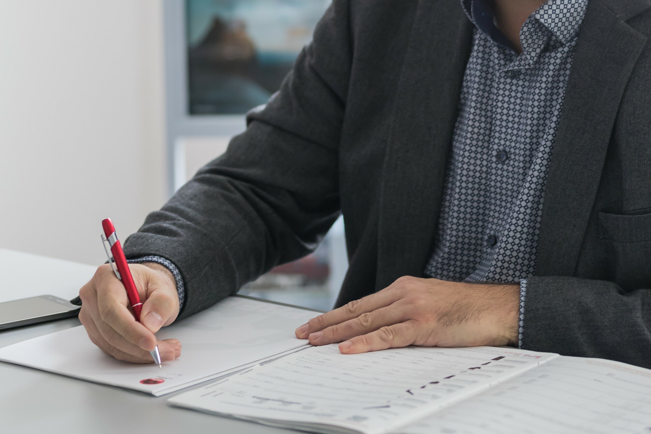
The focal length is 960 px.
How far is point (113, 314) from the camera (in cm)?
77.6
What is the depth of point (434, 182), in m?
1.046
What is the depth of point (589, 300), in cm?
83.2
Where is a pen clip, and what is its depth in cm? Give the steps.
Position in the image: (110, 257)
Opposite edges: (101, 234), (119, 280)
Apparent size = √((119 − 101)² + (280 − 234)²) = 49 px
Real size ≈ 4.1 cm
Distance = focal length × real size / apparent size = 960 × 4.1 / 49 = 80.3 cm
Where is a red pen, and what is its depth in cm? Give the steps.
Position in the image: (123, 274)
Opposite edges: (103, 220), (160, 367)
Apparent size = √((160 − 103)² + (367 − 220)²) = 158 px
Real size ≈ 13.1 cm
Distance = focal length × real size / apparent size = 960 × 13.1 / 158 = 79.6 cm
